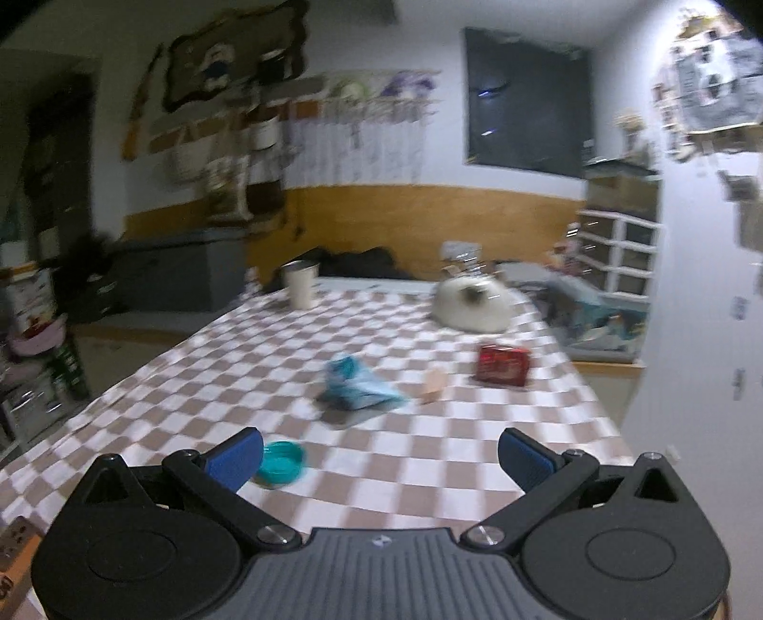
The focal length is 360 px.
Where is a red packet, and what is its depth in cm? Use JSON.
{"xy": [503, 365], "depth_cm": 48.6}
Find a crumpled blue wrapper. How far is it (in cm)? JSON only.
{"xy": [355, 389], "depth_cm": 40.4}
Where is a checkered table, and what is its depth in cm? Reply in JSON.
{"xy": [429, 453], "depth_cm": 36.1}
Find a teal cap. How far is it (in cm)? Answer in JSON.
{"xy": [282, 463], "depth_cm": 33.5}
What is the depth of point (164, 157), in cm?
163.6
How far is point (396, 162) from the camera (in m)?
1.520
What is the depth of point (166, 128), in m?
1.564
